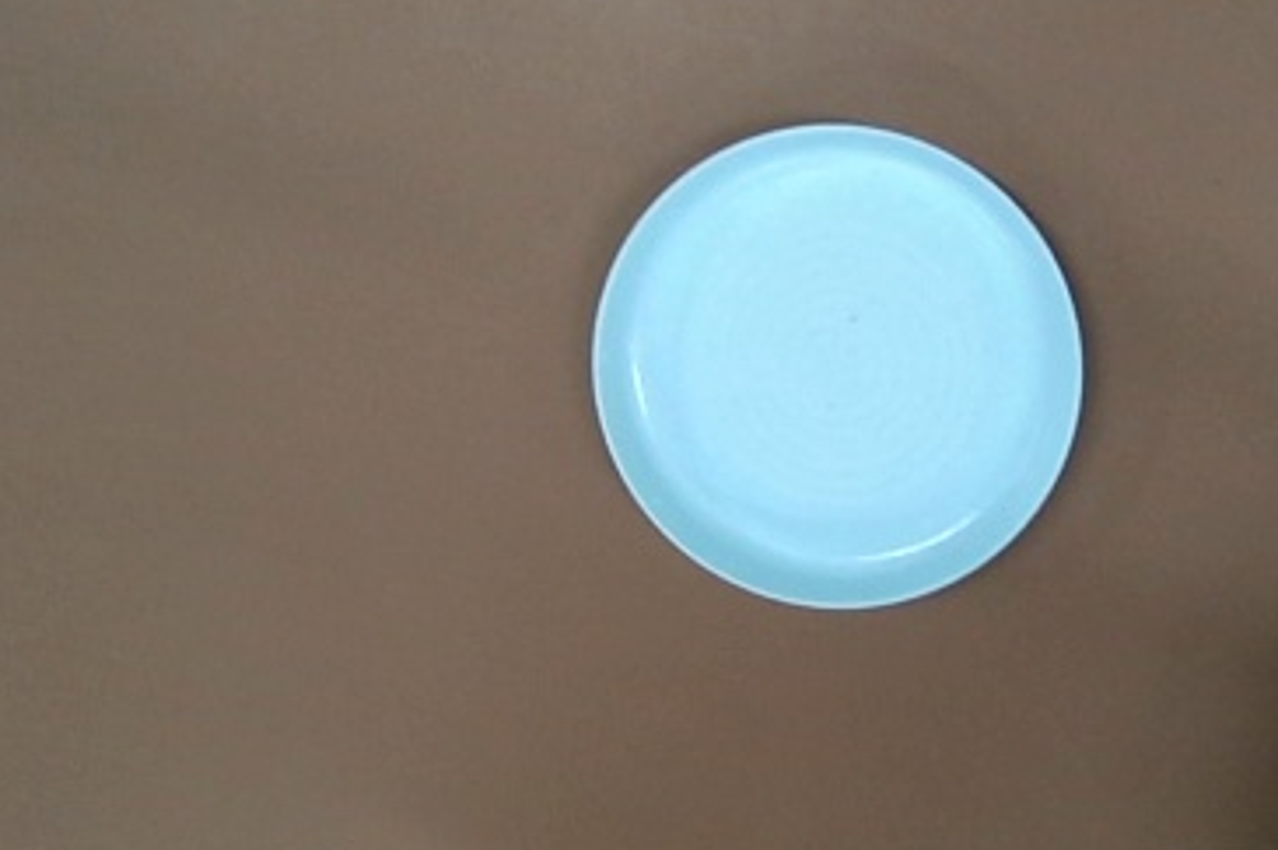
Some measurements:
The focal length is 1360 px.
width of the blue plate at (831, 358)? 18.8 centimetres
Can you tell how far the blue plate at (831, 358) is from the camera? 52.8 centimetres
